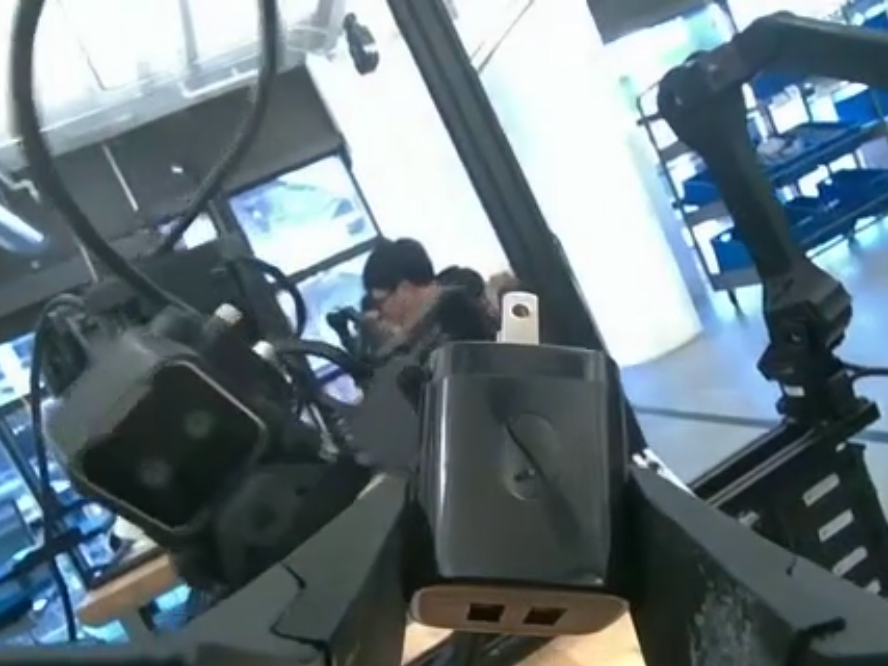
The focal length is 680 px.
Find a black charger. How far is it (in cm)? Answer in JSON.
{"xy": [525, 465], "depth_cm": 9.7}
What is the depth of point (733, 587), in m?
0.068
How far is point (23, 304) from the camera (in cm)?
411.3
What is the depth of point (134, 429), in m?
0.191
